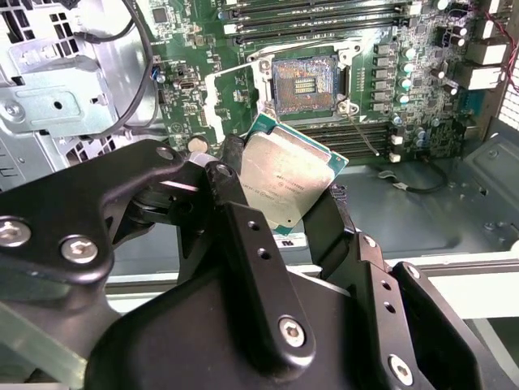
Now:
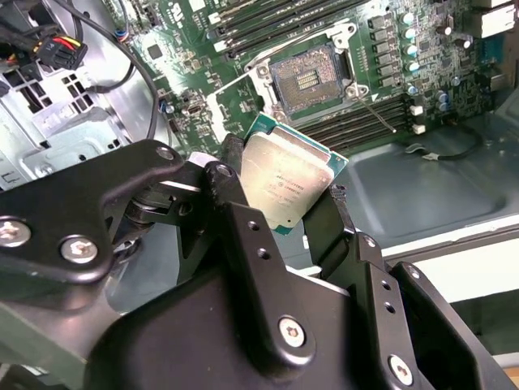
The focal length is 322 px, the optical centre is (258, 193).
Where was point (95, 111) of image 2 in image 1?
[82, 60]
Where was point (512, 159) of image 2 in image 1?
[470, 204]
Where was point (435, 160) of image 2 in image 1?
[403, 190]
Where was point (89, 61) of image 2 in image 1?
[84, 4]
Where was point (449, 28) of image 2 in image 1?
[443, 73]
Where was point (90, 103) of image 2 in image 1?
[75, 49]
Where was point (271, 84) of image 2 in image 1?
[269, 80]
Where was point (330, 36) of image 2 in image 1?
[337, 50]
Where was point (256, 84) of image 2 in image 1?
[256, 76]
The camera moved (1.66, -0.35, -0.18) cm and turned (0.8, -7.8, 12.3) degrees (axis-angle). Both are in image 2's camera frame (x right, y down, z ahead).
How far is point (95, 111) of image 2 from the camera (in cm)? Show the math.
In image 1: (82, 60)
Lens distortion: small
With the camera's turn undone = (82, 60) rotated by (-0.8, 7.8, -12.3) degrees = (114, 107)
Disparity in x = 114 - 95 = 19 px
Pixels from centre = 114 - 258 = -144 px
Depth = (focal length × move right - pixels from centre × move ahead) / disparity = (322 × 1.66 - (-144) × (-0.18)) / 19 = (534.52 - 25.92) / 19 = 508.6 / 19 = 26.8 cm
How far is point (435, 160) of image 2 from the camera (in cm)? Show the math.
In image 1: (403, 190)
Lens distortion: small
With the camera's turn undone = (403, 190) rotated by (-0.8, 7.8, -12.3) degrees = (455, 156)
Disparity in x = 455 - 435 = 20 px
Pixels from centre = 455 - 258 = 197 px
Depth = (focal length × move right - pixels from centre × move ahead) / disparity = (322 × 1.66 - 197 × (-0.18)) / 20 = (534.52 - (-35.46)) / 20 = 569.98 / 20 = 28.5 cm
